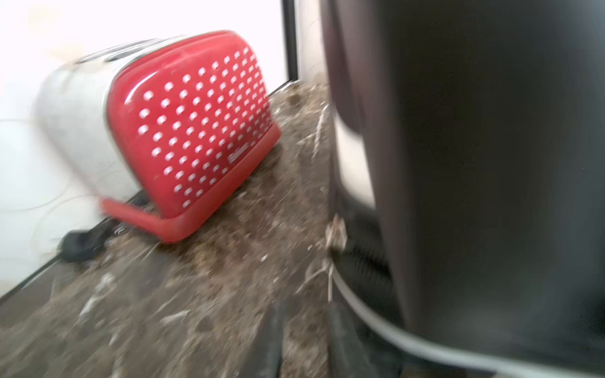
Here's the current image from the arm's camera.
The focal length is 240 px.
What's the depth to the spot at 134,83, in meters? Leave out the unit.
0.225
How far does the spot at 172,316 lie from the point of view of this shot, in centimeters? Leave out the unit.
24.7
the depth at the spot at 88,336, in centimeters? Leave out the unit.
23.8
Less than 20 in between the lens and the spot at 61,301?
Yes
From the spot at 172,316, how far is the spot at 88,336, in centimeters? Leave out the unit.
8.0
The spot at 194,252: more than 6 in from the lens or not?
Yes
